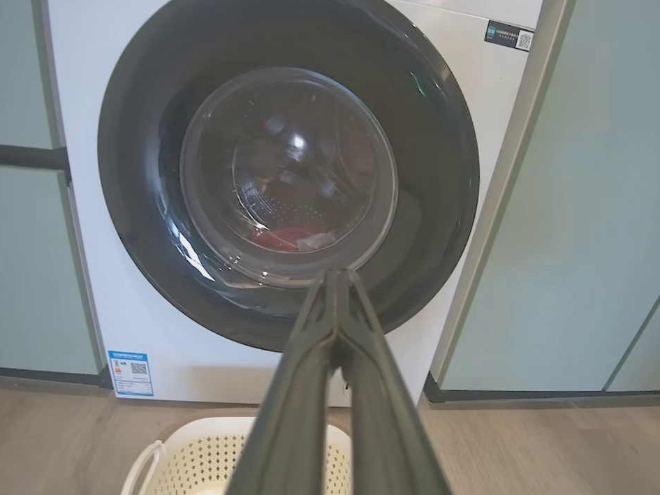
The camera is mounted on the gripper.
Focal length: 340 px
Of the two, the washing machine door @ 286,178 and the spot at pixel 644,399, the farther is the spot at pixel 644,399.
The spot at pixel 367,144 is at a depth of 48.7 cm.
The distance between the lens and the spot at pixel 98,314 is 60.6 cm.
The spot at pixel 84,442 appears at a camera distance of 64.6 cm.
